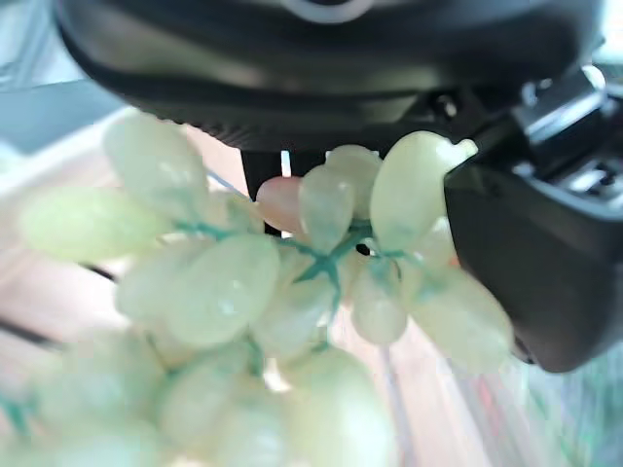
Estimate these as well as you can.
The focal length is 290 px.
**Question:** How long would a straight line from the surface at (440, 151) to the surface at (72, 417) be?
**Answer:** 155 mm

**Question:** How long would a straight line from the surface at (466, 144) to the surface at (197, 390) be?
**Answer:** 85 mm

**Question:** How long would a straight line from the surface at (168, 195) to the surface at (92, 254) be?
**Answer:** 23 mm

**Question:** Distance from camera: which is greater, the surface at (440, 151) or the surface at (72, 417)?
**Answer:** The surface at (72, 417)

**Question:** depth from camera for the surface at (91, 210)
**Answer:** 67 mm

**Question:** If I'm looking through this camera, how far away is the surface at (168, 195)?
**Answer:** 70 mm

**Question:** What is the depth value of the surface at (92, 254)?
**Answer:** 70 mm

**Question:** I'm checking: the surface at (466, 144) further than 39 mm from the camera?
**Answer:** Yes

